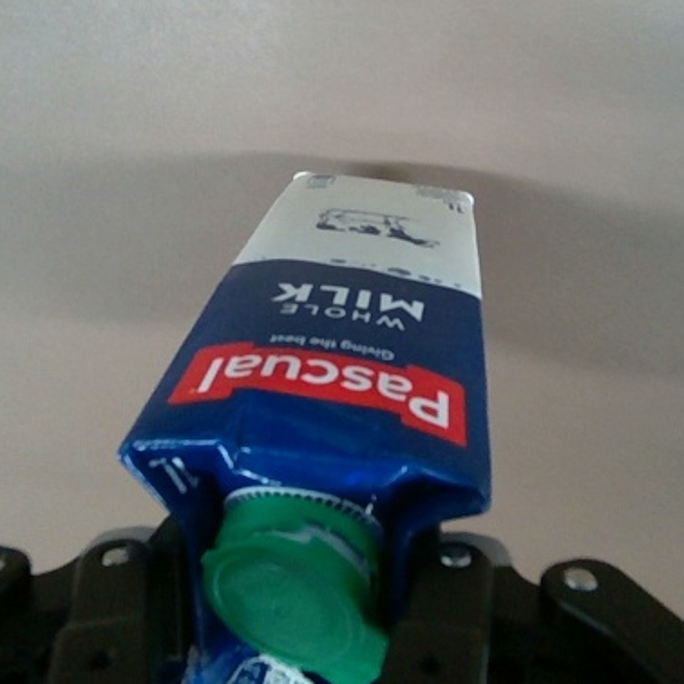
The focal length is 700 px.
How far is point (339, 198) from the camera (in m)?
0.234
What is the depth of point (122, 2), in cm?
32.7
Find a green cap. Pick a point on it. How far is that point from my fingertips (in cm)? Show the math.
Where the fingertips would meet: at (314, 524), depth ≈ 16.4 cm
Green cap: at (290, 567), depth ≈ 11.6 cm
Forward = object depth - fingertip depth = 11.6 - 16.4 = -4.8 cm
Right of the fingertips ≈ -0.1 cm
Down from the fingertips ≈ -1.1 cm
Straight-line distance = √(forward² + right² + down²) = √((-4.8)² + (-0.1)² + (-1.1)²) = 4.9 cm
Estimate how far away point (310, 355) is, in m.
0.145
